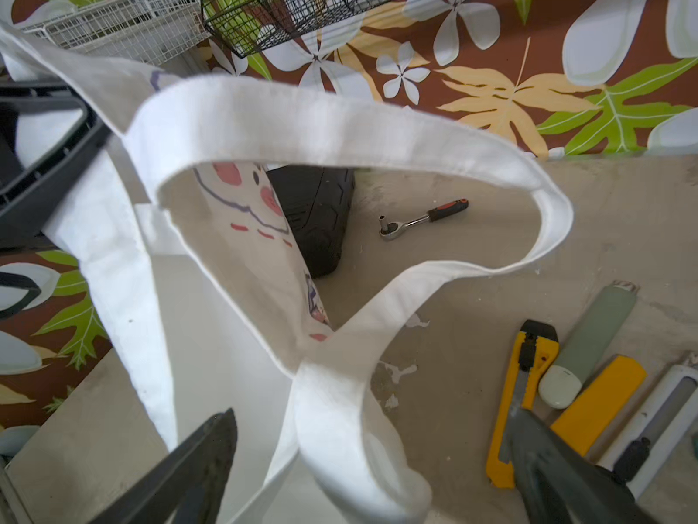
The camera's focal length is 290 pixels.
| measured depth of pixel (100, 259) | 15 centimetres. |
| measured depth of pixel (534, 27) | 40 centimetres. |
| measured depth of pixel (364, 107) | 9 centimetres. |
